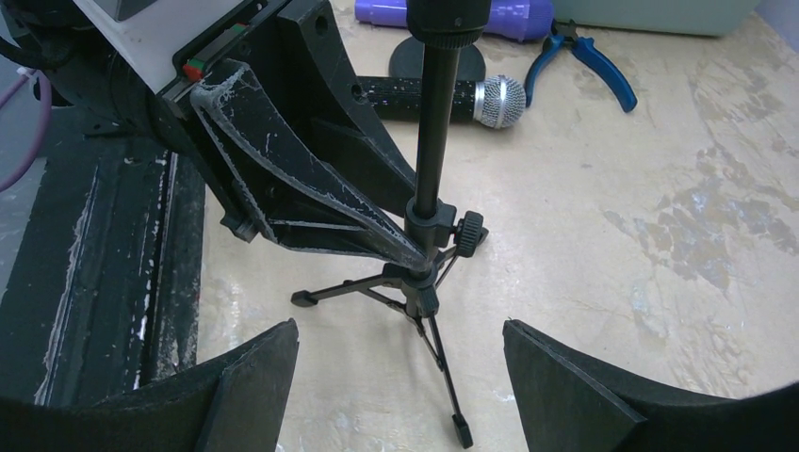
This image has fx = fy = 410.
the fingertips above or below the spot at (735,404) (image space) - above
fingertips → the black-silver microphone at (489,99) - 30.3cm
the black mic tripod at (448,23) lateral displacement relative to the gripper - right 1.3cm
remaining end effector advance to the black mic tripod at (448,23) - 2.8cm
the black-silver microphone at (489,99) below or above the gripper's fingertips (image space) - above
